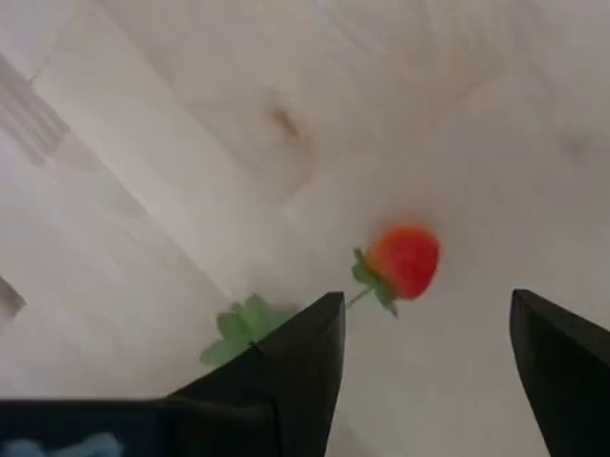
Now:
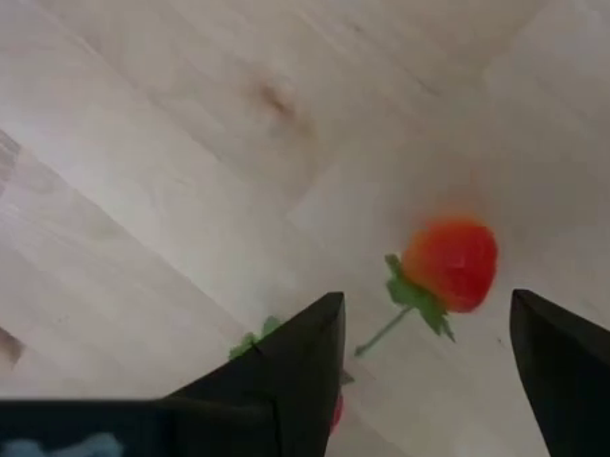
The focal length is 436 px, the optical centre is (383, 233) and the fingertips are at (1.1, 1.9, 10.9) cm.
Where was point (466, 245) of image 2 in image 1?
[416, 247]
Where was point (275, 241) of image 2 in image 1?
[266, 230]
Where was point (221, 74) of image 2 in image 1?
[247, 97]
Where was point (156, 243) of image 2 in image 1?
[169, 223]
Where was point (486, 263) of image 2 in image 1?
[431, 263]
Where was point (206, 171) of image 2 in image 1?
[221, 169]
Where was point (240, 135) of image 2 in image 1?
[253, 144]
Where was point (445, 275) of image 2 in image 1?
[398, 269]
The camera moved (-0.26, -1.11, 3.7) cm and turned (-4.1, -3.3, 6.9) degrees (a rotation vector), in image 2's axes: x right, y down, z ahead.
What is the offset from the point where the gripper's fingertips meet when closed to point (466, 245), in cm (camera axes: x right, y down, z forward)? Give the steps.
Match in image 1: (416, 247)
Lens distortion: small
Corrected for the turn = (416, 247) rotated by (4.1, 3.3, -6.9) degrees = (441, 210)
Parallax in y = 210 − 245 = -35 px
Pixels from centre = 210 − 233 = -23 px
Depth = (focal length × move down − pixels from centre × move ahead) ÷ parallax = (436 × (-1.11) − (-23) × 3.7) ÷ (-35) = (-483.96 − (-85.1)) ÷ (-35) = -398.86 ÷ (-35) = 11.4 cm
Right of the camera = (x − centre x) × depth ÷ focal length = (466 − 383) × 11.4 ÷ 436 = 2.2 cm
Down from the camera = (y − centre y) × depth ÷ focal length = (245 − 233) × 11.4 ÷ 436 = 0.3 cm
From the fingertips = (right, down, depth) − fingertips = (2.2, 0.3, 11.4) − (1.1, 1.9, 10.9) = (1.1, -1.6, 0.5) cm
Between the fingers? maybe
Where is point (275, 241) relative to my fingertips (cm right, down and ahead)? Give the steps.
Match in image 1: (266, 230)
Lens distortion: small
Corrected for the turn = (266, 230) rotated by (4.1, 3.3, -6.9) degrees = (291, 211)
Parallax in y = 211 − 241 = -30 px
Pixels from centre = 211 − 233 = -22 px
Depth = (focal length × move down − pixels from centre × move ahead) ÷ parallax = (436 × (-1.11) − (-22) × 3.7) ÷ (-30) = (-483.96 − (-81.4)) ÷ (-30) = -402.56 ÷ (-30) = 13.4 cm
Right of the camera = (x − centre x) × depth ÷ focal length = (275 − 383) × 13.4 ÷ 436 = -3.3 cm
Down from the camera = (y − centre y) × depth ÷ focal length = (241 − 233) × 13.4 ÷ 436 = 0.2 cm
From the fingertips = (right, down, depth) − fingertips = (-3.3, 0.2, 13.4) − (1.1, 1.9, 10.9) = (-4.4, -1.7, 2.5) cm
Between the fingers? no
